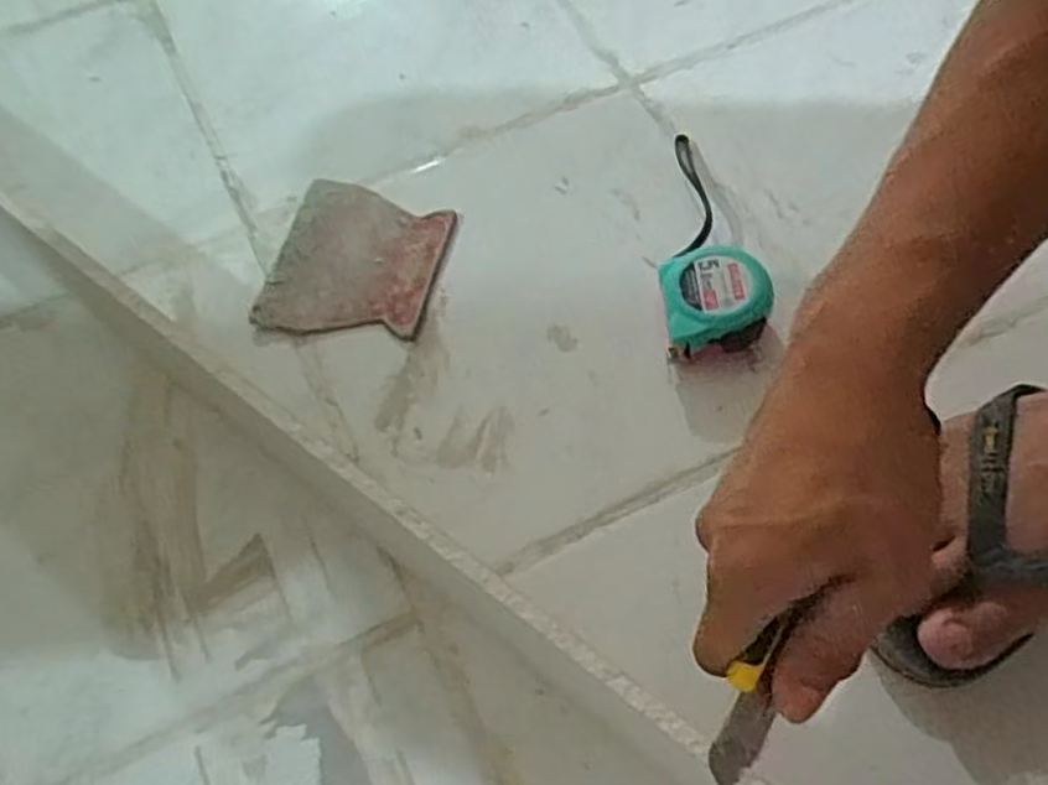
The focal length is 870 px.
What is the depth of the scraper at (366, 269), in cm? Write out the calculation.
Opposite edges: (279, 249), (432, 290)
True size ≈ 10.5 cm
Size in the image = √((432 - 279)² + (290 - 249)²) = 158 px
Distance from the camera = focal length · true size / size in the image = 870 · 10.5 / 158 = 57.8 cm
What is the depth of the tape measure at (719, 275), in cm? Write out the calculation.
Opposite edges: (685, 134), (713, 346)
True size ≈ 14.0 cm
Size in the image = √((713 - 685)² + (346 - 134)²) = 214 px
Distance from the camera = focal length · true size / size in the image = 870 · 14.0 / 214 = 56.9 cm
